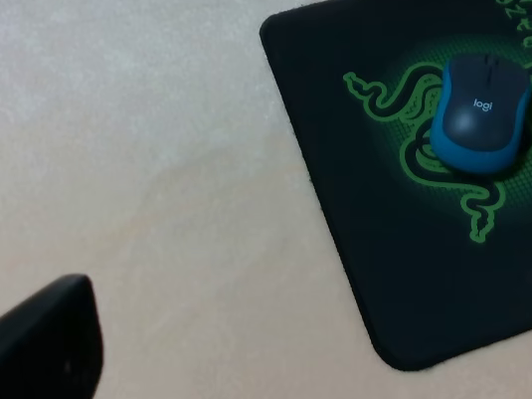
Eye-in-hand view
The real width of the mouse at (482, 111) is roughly 2.1 in.
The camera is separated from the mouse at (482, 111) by 14.5 in.
